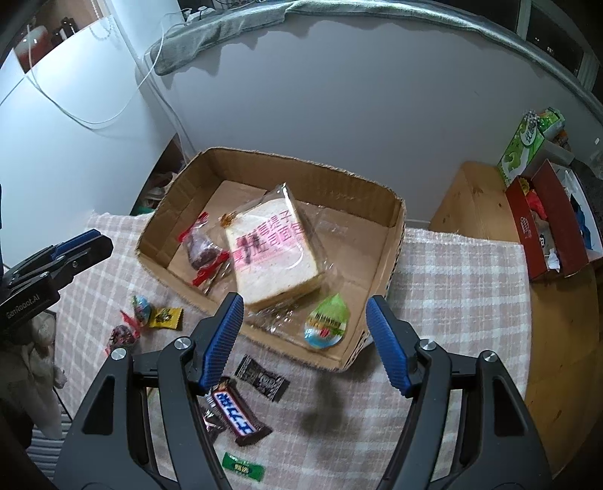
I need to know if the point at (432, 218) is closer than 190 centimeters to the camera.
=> Yep
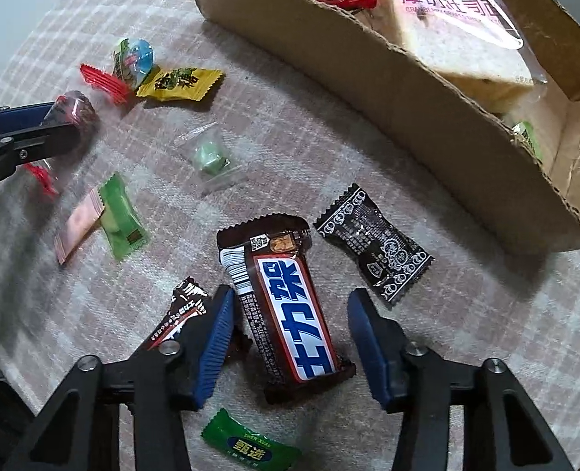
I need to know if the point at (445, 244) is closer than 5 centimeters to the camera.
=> Nope
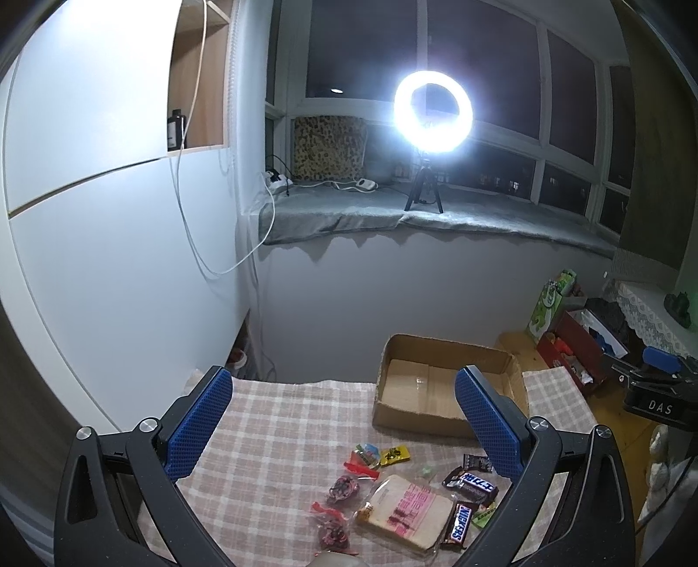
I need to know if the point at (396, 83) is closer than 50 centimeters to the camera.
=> Nope
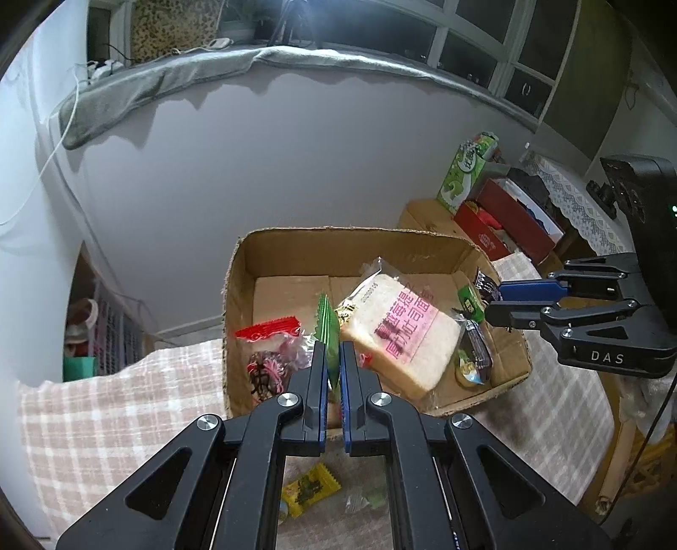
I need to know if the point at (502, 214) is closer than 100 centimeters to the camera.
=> Yep
